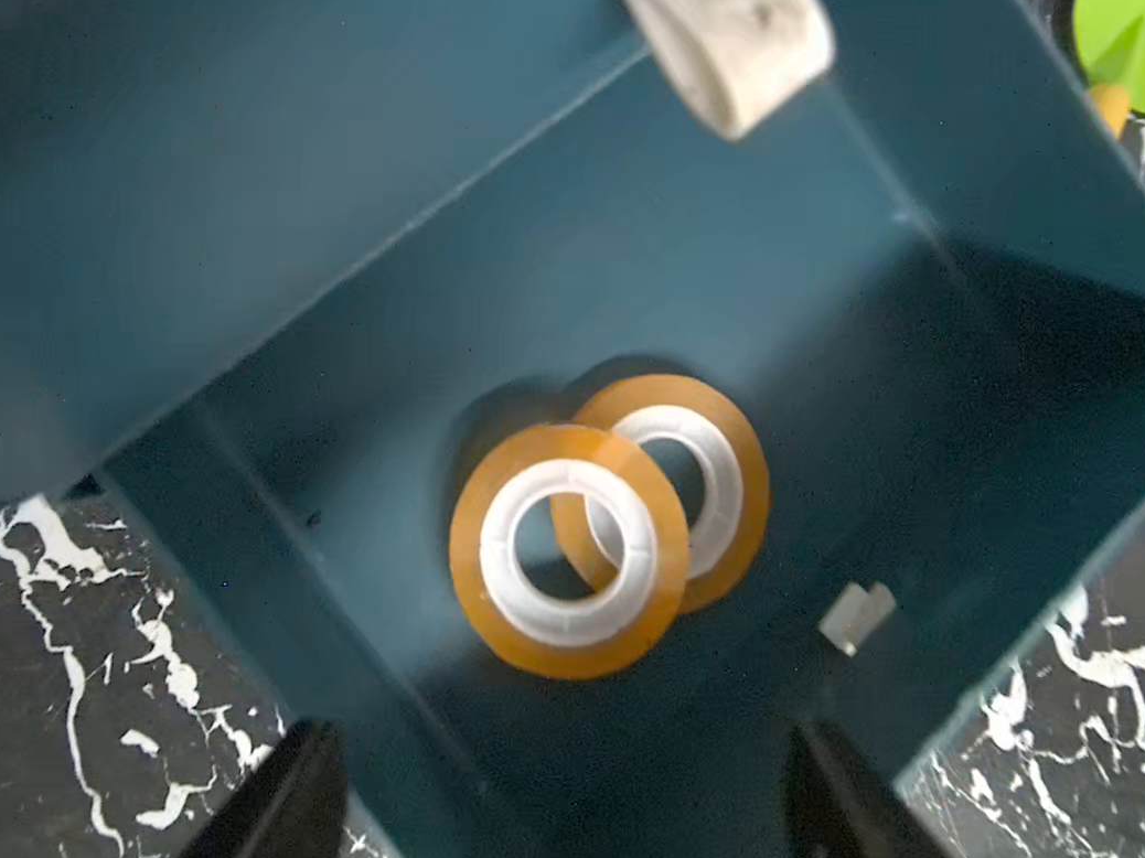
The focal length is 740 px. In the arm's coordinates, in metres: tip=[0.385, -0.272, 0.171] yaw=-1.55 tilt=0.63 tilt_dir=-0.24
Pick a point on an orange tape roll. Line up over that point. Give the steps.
Orange tape roll: pixel (606, 636)
Where the gripper would land: (500, 605)
Error right in the picture: about 0.028 m
Error up in the picture: about -0.009 m
Picture right, in the arm's axes = (cos(yaw), sin(yaw)) = (cos(-1.55), sin(-1.55)) = (0.021, -1.000)
Picture up, in the arm's axes = (-sin(yaw), cos(yaw)) = (1.000, 0.021)
Move = error right * picture right + error up * picture up = 0.028 * (0.021, -1.000) + (-0.009) * (1.000, 0.021) = (-0.008, -0.028) m
Goal = tip + move = (0.385, -0.272) + (-0.008, -0.028) = (0.377, -0.300) m
Length of the move = sqrt((-0.008)^2 + (-0.028)^2) = 0.029 m
Lined up before the move (within 0.02 m)? 0.029 >= 0.02, so no
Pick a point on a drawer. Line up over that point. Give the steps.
Drawer: pixel (921, 272)
Where the gripper would land: (500, 605)
Error right in the picture: about 0.127 m
Error up in the picture: about 0.087 m
Picture right, in the arm's axes = (cos(yaw), sin(yaw)) = (cos(-1.55), sin(-1.55)) = (0.021, -1.000)
Picture up, in the arm's axes = (-sin(yaw), cos(yaw)) = (1.000, 0.021)
Move = error right * picture right + error up * picture up = 0.127 * (0.021, -1.000) + 0.087 * (1.000, 0.021) = (0.090, -0.125) m
Goal = tip + move = (0.385, -0.272) + (0.090, -0.125) = (0.475, -0.397) m
Length of the move = sqrt(0.090^2 + (-0.125)^2) = 0.154 m
Lined up before the move (within 0.02 m)? 0.154 >= 0.02, so no
